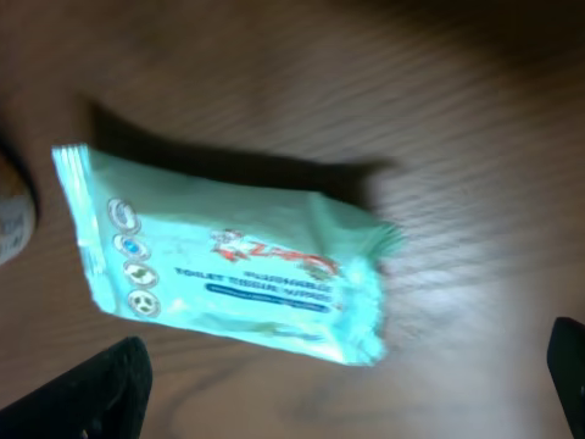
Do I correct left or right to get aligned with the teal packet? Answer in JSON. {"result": "left"}
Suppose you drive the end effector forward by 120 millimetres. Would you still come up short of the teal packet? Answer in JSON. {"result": false}
